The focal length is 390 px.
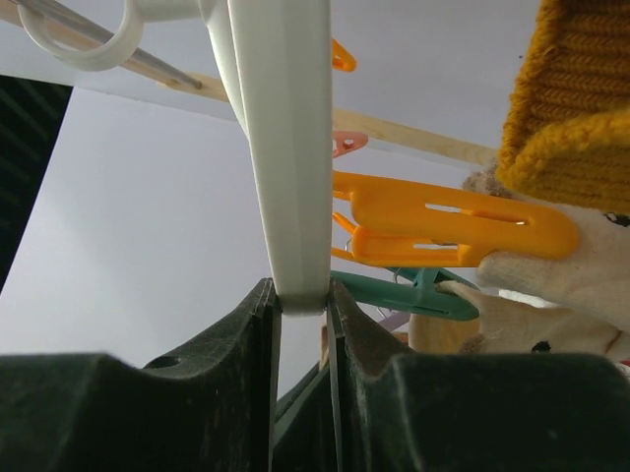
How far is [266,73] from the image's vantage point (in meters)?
0.080

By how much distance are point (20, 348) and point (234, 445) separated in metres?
0.815

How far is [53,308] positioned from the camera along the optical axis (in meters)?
0.705

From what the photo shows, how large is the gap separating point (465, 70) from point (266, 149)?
0.566 metres

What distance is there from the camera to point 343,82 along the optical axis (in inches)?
24.79

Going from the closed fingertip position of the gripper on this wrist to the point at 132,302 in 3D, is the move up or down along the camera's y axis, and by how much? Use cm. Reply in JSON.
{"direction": "down", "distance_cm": 10.0}

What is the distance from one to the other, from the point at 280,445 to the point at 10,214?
8.779 feet

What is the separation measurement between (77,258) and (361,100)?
23.88 inches

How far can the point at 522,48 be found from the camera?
0.502m

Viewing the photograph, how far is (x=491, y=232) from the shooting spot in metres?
0.145

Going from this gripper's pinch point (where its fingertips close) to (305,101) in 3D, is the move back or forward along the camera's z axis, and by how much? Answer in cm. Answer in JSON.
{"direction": "back", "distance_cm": 6.4}

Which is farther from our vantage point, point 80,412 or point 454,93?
point 454,93

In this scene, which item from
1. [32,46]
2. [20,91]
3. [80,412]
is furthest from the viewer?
[20,91]

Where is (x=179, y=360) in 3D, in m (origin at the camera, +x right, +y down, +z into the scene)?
(-0.026, 0.023, 0.073)

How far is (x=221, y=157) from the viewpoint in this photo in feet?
2.611

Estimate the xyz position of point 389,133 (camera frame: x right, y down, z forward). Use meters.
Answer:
(0.086, -0.127, 0.463)

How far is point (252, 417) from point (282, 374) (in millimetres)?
659

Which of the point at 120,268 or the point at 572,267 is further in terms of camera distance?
the point at 120,268

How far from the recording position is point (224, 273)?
74.8 centimetres

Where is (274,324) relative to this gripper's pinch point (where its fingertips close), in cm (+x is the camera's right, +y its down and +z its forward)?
(-0.9, 0.8, -2.3)

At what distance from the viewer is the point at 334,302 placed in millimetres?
115

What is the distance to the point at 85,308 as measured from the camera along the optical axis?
0.709 m

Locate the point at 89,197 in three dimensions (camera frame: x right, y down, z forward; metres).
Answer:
(-0.451, -0.082, 0.754)

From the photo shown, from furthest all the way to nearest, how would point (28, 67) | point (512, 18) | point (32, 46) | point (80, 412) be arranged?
point (28, 67) → point (32, 46) → point (512, 18) → point (80, 412)

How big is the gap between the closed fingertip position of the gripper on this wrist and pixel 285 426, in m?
0.152

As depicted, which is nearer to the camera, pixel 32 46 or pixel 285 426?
pixel 285 426

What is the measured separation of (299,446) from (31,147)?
270.4 centimetres
